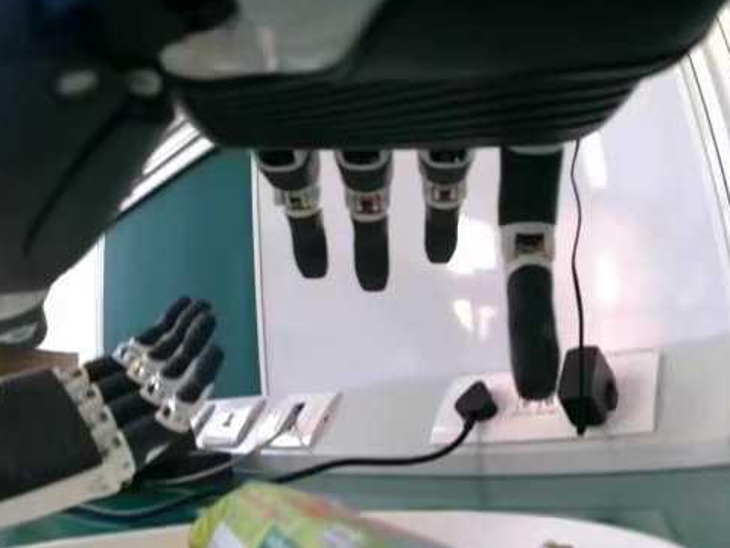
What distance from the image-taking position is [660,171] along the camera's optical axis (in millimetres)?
516

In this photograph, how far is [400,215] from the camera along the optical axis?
728 mm

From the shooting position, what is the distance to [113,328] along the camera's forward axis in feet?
4.226

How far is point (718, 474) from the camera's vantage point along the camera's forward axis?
0.347 meters

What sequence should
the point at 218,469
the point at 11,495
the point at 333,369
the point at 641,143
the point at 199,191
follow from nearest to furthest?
the point at 11,495, the point at 641,143, the point at 218,469, the point at 333,369, the point at 199,191

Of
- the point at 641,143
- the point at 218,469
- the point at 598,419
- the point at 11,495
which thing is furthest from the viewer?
the point at 218,469

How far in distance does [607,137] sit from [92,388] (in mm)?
530

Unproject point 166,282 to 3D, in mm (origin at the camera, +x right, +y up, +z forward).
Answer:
(-405, -15, 1132)

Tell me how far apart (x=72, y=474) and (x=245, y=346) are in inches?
28.05

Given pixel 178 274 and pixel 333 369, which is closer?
pixel 333 369

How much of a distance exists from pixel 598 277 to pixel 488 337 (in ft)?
0.456

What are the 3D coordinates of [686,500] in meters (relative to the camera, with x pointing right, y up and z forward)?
(0.208, -0.145, 0.318)

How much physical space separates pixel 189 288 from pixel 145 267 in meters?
0.213

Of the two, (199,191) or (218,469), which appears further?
(199,191)

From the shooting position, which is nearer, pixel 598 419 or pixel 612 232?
pixel 598 419

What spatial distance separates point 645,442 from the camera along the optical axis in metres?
0.402

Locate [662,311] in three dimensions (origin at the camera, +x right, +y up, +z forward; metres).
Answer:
(0.281, -0.034, 0.499)

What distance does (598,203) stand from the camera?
55.7 centimetres

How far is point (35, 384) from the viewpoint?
0.225 metres

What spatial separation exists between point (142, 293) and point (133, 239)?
14.6 centimetres

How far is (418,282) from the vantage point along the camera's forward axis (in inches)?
27.43

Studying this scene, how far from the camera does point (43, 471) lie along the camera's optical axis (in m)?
0.202

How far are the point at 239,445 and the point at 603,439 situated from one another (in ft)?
1.597
